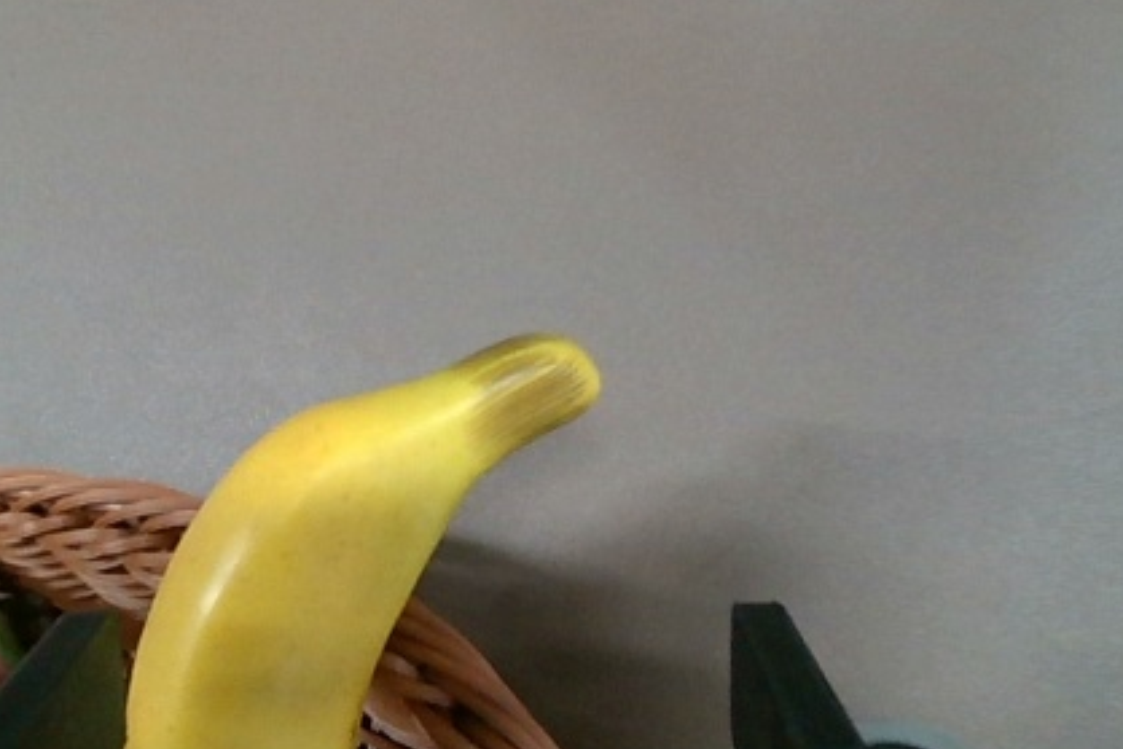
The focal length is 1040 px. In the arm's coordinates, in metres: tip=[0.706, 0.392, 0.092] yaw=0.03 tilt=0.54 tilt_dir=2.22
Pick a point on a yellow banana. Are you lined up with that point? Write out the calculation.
Yellow banana: at (296, 565)
Going straight down, the gripper lands at: (482, 639)
Offset right in the image ~ -0.016 m
Offset up in the image ~ 0.012 m
Image right, in the arm's axes = (cos(yaw), sin(yaw)) = (cos(0.03), sin(0.03)) = (1.000, 0.030)
Image up, in the arm's axes = (-sin(yaw), cos(yaw)) = (-0.030, 1.000)
Move = offset right * image right + offset up * image up = -0.016 * (1.000, 0.030) + 0.012 * (-0.030, 1.000) = (-0.016, 0.012) m
New position = tip + move = (0.706, 0.392) + (-0.016, 0.012) = (0.690, 0.404) m
Distance to move = sqrt((-0.016)**2 + 0.012**2) = 0.02000 m
Lined up (within 0.02 m)? 0.02000 >= 0.02, so no
